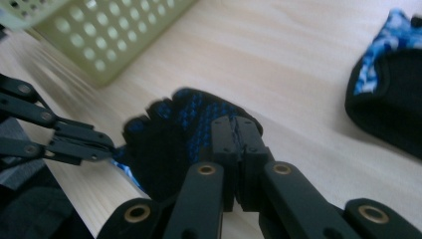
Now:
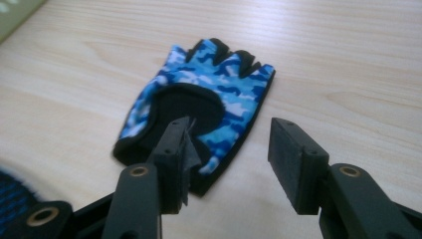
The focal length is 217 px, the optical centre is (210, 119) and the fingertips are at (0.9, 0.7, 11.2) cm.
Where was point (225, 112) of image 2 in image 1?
out of view
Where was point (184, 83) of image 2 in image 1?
[420, 47]
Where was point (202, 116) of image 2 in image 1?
out of view
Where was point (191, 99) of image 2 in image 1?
out of view
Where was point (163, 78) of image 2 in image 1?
[394, 42]
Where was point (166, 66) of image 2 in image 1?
[387, 30]
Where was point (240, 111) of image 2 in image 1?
out of view
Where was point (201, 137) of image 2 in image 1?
out of view
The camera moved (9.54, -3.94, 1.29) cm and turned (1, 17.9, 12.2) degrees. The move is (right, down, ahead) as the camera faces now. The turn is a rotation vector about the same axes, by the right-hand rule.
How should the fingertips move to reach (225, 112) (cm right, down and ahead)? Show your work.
In image 1: out of view, so can't triangulate
Depth ≈ 14.8 cm
Right of the camera = (x - centre x) · depth / focal length = (225 - 210) · 14.8 / 217 = 1.0 cm
Down from the camera = (y - centre y) · depth / focal length = (112 - 119) · 14.8 / 217 = -0.5 cm
From the fingertips = (right, down, depth) - fingertips = (1.0, -0.5, 14.8) - (0.9, 0.7, 11.2) = (0.1, -1.2, 3.6) cm
If I closed now, would that point be between the fingertips? no
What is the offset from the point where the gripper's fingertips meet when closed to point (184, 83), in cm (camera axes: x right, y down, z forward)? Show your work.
In image 1: (420, 47)
Lens distortion: small
Corrected for the turn = (420, 47) rotated by (-1, -17.9, -12.2) degrees = (302, 36)
Shift in x = 302 - 184 = 118 px
Pixels from centre = 302 - 210 = 92 px
Depth = (focal length · move right - pixels from centre · move ahead) / shift = (217 · 9.54 - 92 · 1.29) / 118 = (2070.18 - 118.68) / 118 = 1951.5 / 118 = 16.5 cm
Right of the camera = (x - centre x) · depth / focal length = (184 - 210) · 16.5 / 217 = -2.0 cm
Down from the camera = (y - centre y) · depth / focal length = (83 - 119) · 16.5 / 217 = -2.7 cm
From the fingertips = (right, down, depth) - fingertips = (-2.0, -2.7, 16.5) - (0.9, 0.7, 11.2) = (-2.9, -3.4, 5.3) cm
If I closed now, would that point be between the fingertips? no
